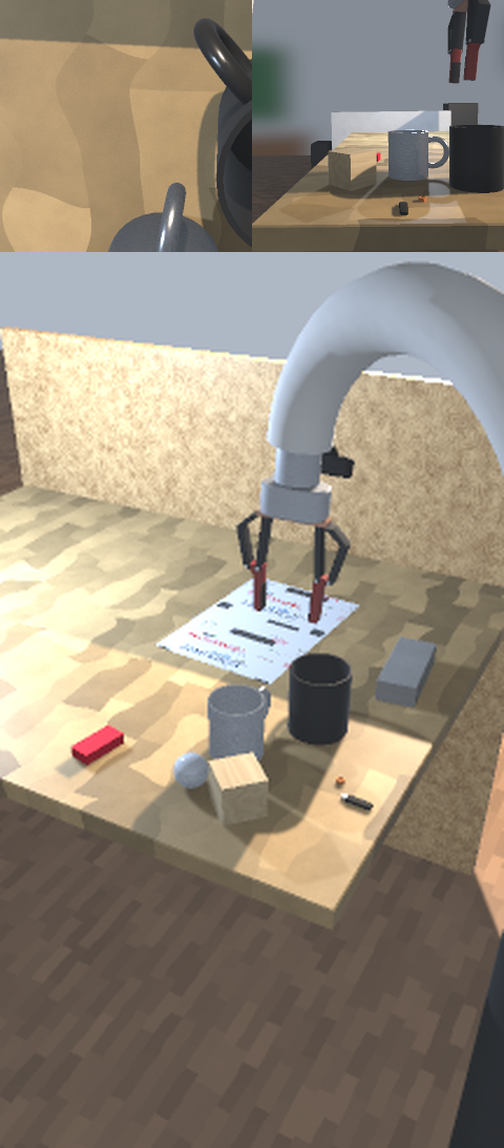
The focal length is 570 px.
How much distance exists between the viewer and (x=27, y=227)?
360 mm

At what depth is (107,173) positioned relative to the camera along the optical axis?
1.118 ft

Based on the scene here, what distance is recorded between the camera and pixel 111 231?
35.2 cm

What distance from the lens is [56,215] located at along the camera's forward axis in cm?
35.4

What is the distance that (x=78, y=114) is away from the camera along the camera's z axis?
0.333 metres

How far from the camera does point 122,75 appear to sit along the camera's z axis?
322 millimetres
